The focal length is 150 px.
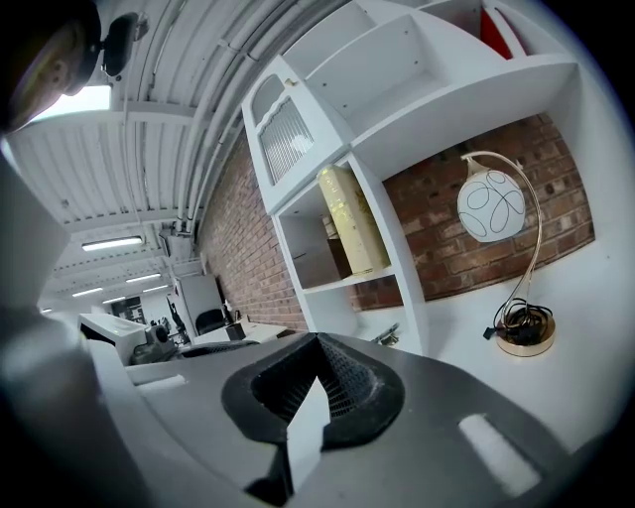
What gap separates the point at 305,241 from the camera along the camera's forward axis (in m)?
0.492

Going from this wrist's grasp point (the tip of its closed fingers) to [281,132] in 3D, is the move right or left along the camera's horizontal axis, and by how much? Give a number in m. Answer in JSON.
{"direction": "left", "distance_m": 0.103}

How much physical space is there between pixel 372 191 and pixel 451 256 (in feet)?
1.254

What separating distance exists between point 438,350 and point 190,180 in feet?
8.265

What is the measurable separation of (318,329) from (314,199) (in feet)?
1.240

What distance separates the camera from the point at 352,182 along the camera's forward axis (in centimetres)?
28.3

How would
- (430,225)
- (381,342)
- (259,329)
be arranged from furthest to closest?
(259,329) > (430,225) > (381,342)

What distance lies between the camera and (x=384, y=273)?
26.8 cm

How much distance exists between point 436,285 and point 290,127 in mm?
685

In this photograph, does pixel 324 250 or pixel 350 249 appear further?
pixel 324 250

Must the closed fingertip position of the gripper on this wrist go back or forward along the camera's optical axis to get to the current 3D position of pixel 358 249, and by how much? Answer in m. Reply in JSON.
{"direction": "forward", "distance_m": 0.151}

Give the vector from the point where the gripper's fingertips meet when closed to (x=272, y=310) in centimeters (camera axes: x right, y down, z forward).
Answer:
(-36.0, 38.5, 104.3)

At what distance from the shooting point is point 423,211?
43.7 cm

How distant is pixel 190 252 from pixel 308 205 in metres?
4.127

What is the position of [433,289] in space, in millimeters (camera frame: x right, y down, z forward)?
(407, 117, 447)

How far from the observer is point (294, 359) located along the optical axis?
76mm

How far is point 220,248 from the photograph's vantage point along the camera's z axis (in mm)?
1761

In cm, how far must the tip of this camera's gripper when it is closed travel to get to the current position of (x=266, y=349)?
3.6

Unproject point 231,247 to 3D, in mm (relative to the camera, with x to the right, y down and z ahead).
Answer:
(-937, -93, 1504)

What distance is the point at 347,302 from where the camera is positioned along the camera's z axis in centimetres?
56.4

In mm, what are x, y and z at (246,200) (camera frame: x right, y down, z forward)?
(-600, -467, 1157)

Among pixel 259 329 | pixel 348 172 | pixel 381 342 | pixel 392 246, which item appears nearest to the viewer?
pixel 392 246

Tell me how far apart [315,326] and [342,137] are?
0.479m

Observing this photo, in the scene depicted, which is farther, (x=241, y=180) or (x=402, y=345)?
(x=241, y=180)

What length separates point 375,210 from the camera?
262 mm

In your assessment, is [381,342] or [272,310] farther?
[272,310]

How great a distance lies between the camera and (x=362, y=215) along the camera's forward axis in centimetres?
26.9
